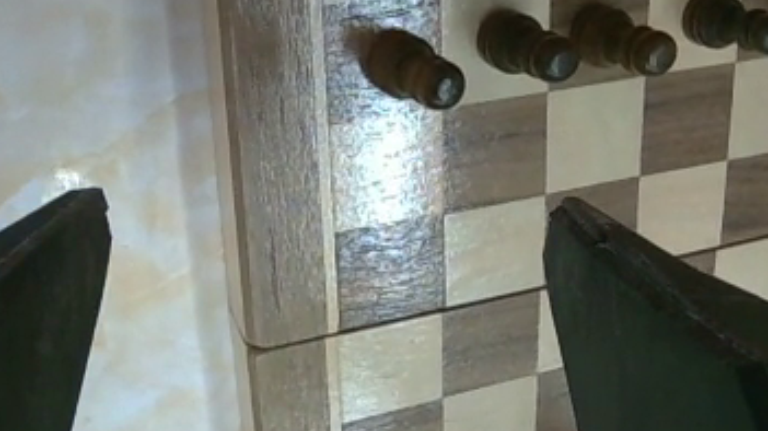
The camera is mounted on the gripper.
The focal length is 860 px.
**From the wrist camera view, how far is the dark pawn seen at 515,44 from the fingertips?
A: 0.080 metres B: 0.053 metres C: 0.035 metres D: 0.122 metres**
A

